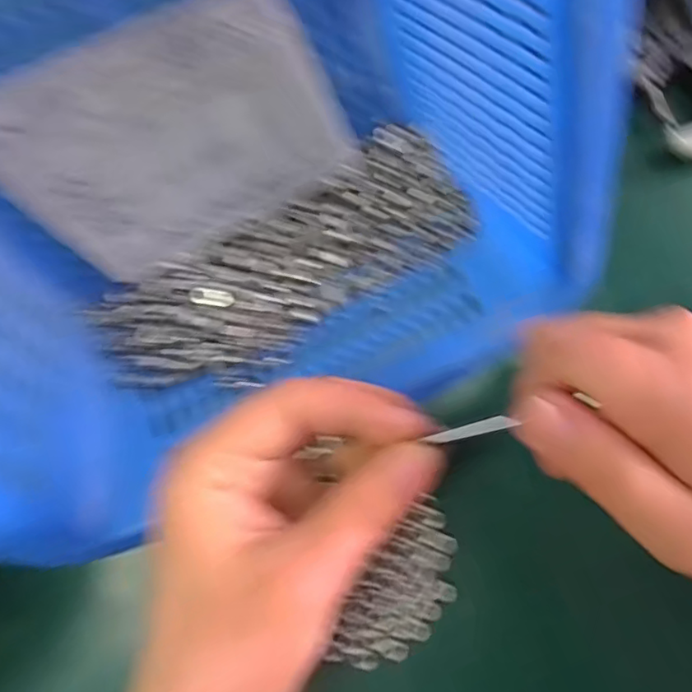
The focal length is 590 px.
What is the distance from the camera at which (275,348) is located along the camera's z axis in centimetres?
25.6

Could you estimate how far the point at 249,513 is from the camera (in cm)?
18.1

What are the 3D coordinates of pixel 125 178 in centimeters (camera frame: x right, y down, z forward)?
(-7.8, -6.2, 22.0)

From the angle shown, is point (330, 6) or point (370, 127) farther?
point (370, 127)

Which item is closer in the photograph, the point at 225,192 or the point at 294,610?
the point at 294,610

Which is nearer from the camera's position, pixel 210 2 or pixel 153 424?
pixel 210 2

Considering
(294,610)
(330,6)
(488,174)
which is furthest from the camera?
(488,174)

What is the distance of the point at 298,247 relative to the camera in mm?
261

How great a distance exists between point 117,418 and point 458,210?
163 mm

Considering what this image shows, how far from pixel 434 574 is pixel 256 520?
0.326 ft

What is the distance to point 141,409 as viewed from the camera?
25.9cm

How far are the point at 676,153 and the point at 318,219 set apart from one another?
0.166 meters

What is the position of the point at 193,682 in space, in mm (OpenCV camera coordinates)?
(-38, 87, 175)

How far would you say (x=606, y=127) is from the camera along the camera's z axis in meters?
0.159

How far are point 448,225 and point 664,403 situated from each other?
131 millimetres

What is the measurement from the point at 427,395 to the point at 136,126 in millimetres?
149

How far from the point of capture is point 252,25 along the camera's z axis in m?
0.184

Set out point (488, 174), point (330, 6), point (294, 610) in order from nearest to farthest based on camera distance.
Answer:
point (294, 610) → point (330, 6) → point (488, 174)

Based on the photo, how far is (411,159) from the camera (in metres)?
0.246

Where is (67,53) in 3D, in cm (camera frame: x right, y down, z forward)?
(-8.2, -8.8, 18.1)

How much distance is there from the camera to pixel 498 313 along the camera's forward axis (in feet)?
0.790

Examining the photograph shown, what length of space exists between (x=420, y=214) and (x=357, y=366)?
0.234 ft

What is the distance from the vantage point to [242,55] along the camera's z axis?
0.627 feet
